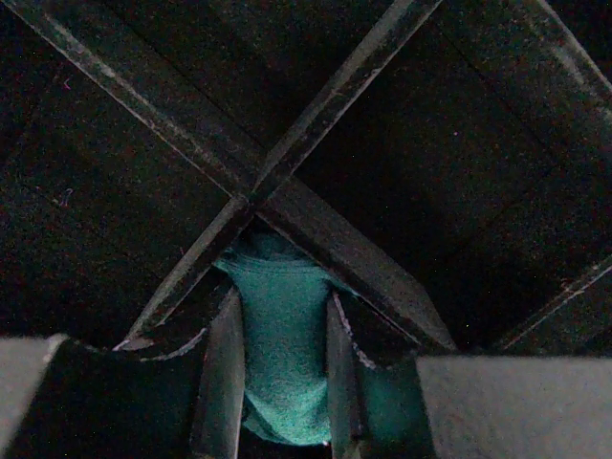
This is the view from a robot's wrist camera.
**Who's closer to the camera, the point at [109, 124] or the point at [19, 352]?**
point at [19, 352]

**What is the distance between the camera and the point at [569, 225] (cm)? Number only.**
11.9

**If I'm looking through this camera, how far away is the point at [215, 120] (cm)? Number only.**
12.3

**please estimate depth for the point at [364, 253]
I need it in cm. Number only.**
13.3

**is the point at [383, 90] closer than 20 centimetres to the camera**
Yes.

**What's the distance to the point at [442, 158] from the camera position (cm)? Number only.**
14.2

